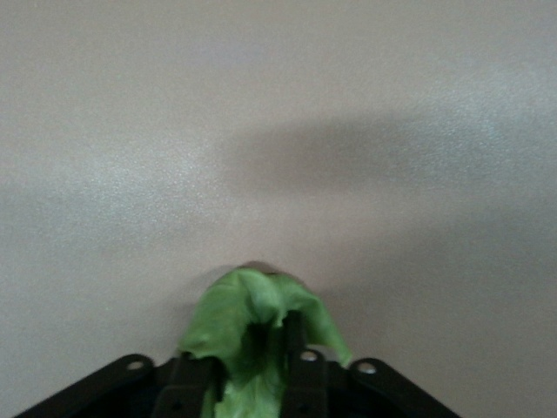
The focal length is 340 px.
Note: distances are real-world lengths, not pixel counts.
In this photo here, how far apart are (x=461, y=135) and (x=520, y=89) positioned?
0.103ft

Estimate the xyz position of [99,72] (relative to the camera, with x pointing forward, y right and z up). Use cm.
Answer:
(14.7, -8.0, 6.2)

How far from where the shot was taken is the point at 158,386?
10.9 centimetres

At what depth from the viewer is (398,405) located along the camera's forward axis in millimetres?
92

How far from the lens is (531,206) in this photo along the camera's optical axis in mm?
152

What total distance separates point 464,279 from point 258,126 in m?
0.12

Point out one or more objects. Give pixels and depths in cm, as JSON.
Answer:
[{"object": "lettuce", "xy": [252, 326], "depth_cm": 13.7}]

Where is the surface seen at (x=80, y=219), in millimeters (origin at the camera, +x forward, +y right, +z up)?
(155, -93, -3)

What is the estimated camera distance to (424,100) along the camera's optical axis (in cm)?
14.7

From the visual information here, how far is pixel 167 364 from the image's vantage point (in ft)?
0.40

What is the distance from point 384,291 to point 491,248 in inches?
2.07

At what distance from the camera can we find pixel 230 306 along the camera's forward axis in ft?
0.43

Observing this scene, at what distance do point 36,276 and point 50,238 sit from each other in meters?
0.02

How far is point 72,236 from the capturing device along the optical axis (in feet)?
0.51

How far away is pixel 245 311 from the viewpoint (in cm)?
13.5
